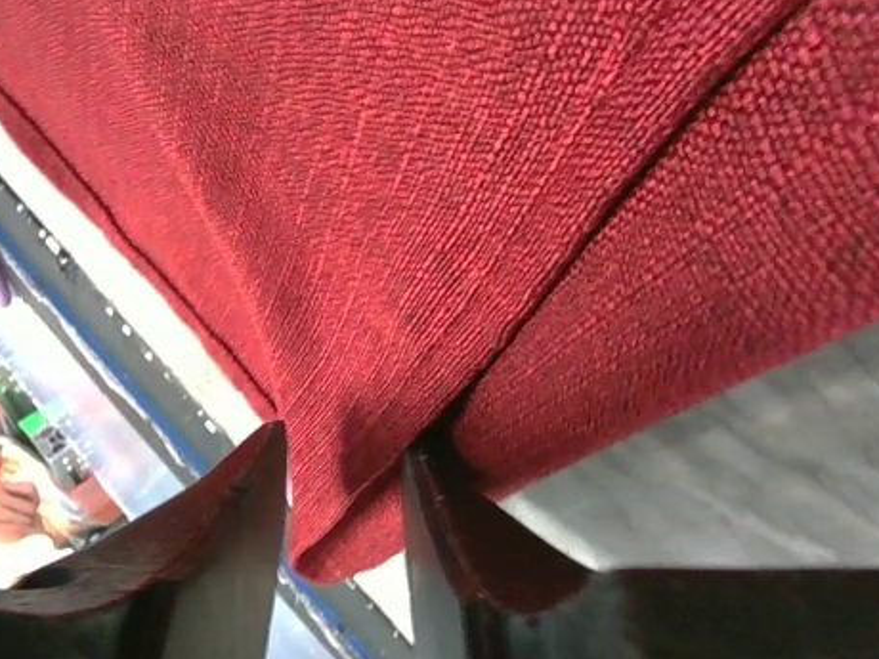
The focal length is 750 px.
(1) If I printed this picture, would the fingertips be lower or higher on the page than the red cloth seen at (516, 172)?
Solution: lower
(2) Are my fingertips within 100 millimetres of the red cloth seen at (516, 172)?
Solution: yes
